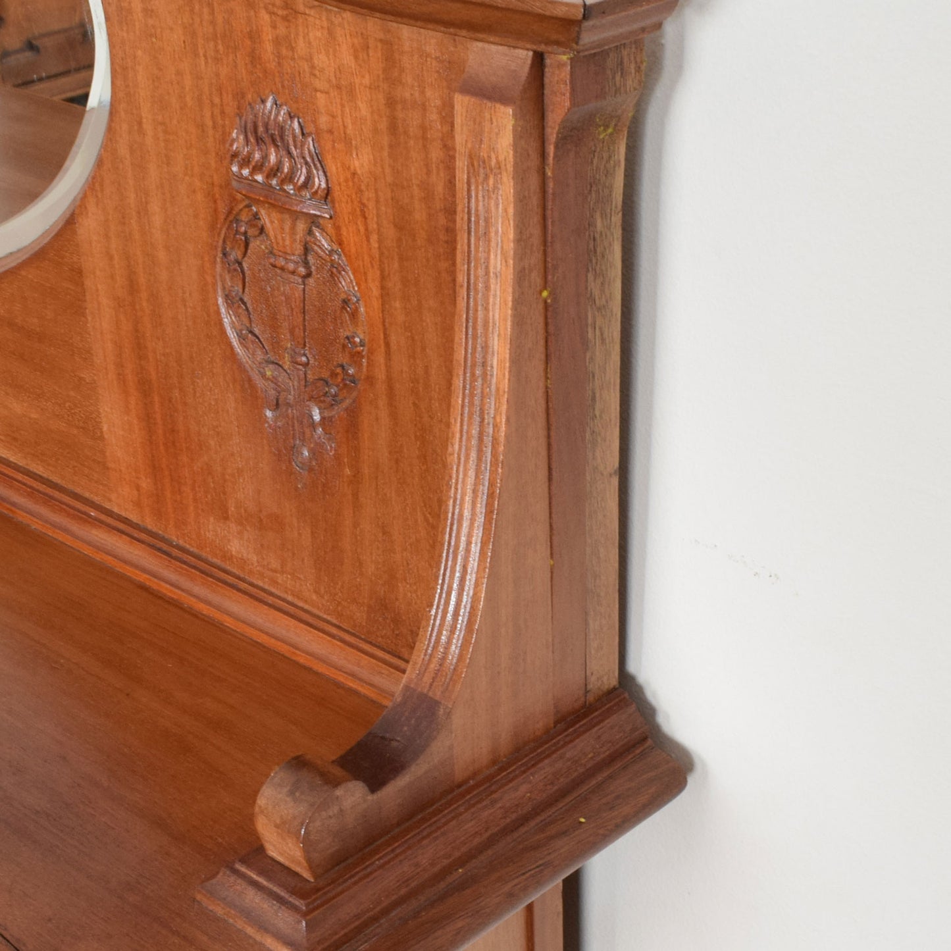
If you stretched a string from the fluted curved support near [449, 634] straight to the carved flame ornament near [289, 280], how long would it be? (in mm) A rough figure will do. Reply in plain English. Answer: Just about 194 millimeters.
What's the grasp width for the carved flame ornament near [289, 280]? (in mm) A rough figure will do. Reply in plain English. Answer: About 64 millimeters across.
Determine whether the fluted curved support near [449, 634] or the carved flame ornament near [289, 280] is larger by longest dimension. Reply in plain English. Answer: It's the fluted curved support.
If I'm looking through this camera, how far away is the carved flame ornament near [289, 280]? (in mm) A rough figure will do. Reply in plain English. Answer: Around 943 millimeters.
